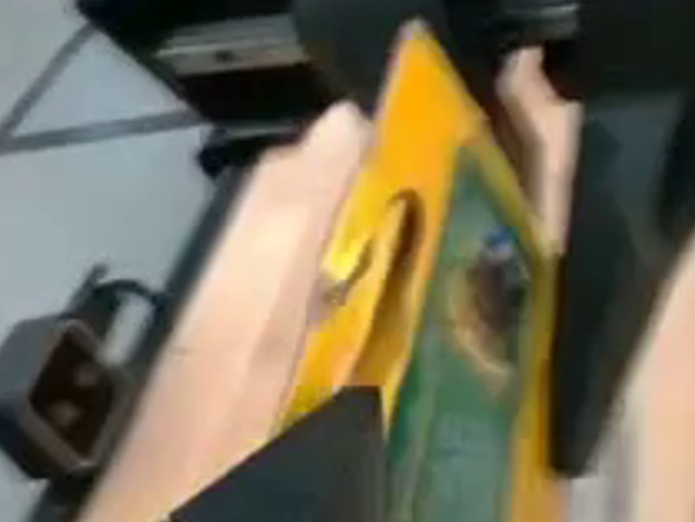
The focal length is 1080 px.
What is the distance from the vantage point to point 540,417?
6.23 inches

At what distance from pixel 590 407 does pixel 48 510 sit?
1.004 feet

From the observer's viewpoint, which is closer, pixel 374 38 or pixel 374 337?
pixel 374 337

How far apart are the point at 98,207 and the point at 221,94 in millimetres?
2213

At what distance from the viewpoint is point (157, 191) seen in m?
2.339

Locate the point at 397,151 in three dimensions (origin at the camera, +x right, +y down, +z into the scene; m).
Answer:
(0.006, -0.013, 0.128)

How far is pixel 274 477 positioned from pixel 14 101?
306.9 cm

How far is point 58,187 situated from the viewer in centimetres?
253.0

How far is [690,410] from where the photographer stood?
335 millimetres

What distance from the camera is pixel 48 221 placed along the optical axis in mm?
2426

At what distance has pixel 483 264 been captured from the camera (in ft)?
0.474

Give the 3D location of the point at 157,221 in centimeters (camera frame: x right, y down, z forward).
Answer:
(-38.2, -8.2, 224.7)

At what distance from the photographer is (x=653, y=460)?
328 mm

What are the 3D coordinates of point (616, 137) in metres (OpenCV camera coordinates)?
(0.043, -0.020, 0.168)

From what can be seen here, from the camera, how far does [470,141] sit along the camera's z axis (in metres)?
0.146

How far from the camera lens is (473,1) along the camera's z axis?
19.5cm

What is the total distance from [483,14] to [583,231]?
0.051 metres

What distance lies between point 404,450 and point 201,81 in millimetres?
130

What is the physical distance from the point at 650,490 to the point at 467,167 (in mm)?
209
